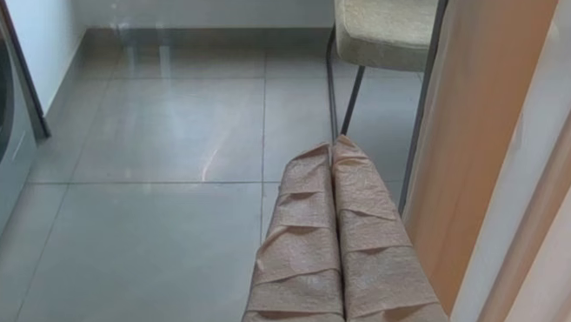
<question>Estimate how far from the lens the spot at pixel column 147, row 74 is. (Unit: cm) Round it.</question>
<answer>202 cm.</answer>
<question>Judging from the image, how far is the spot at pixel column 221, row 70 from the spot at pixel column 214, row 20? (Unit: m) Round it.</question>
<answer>0.24 m.</answer>
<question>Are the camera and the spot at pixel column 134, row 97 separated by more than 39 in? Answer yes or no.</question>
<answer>Yes.</answer>
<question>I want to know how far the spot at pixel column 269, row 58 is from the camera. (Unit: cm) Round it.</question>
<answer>207 cm.</answer>
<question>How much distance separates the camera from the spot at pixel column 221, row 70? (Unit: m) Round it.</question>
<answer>2.03 m.</answer>
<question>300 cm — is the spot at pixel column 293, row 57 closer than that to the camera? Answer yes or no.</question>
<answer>Yes.</answer>
